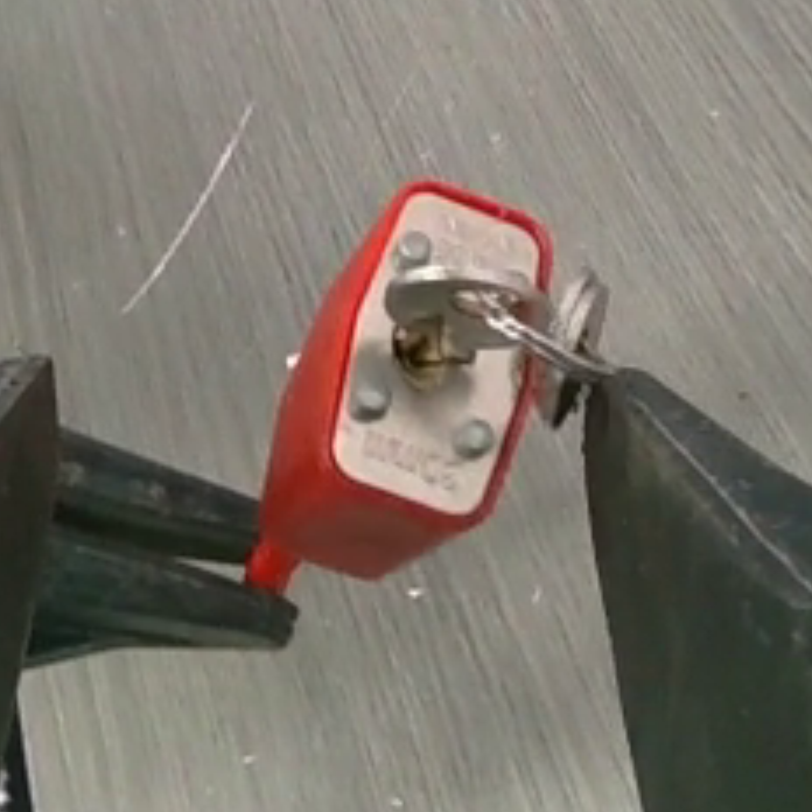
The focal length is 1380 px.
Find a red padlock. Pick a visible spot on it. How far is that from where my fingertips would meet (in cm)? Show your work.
Where the fingertips would meet: pixel (318, 391), depth ≈ 14.9 cm
Red padlock: pixel (393, 463), depth ≈ 12.4 cm
Ahead = object depth - fingertip depth = 12.4 - 14.9 = -2.5 cm
Right of the fingertips ≈ 0.7 cm
Down from the fingertips ≈ 0.4 cm
Straight-line distance = √(ahead² + right² + down²) = √((-2.5)² + 0.7² + 0.4²) = 2.6 cm
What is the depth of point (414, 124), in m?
0.41
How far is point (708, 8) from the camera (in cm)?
37.6
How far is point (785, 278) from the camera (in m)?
0.33
